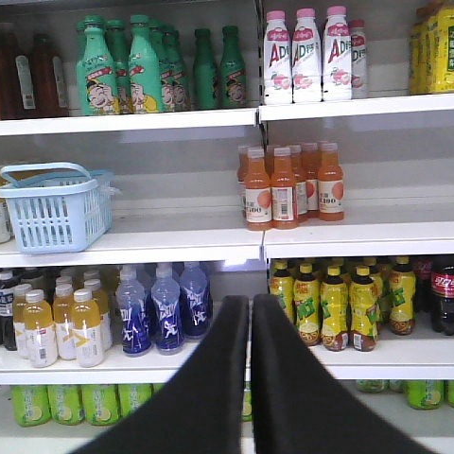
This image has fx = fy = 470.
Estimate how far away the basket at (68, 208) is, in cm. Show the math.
True span ~ 23.9 cm
Opposite edges: (8, 208), (110, 208)
Span in the image = 110 - 8 = 102 px
Distance from the camera = focal length * true span / span in the image = 470 * 23.9 / 102 = 110.1 cm
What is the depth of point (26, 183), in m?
1.119
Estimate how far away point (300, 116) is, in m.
0.944
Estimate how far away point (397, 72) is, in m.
1.240
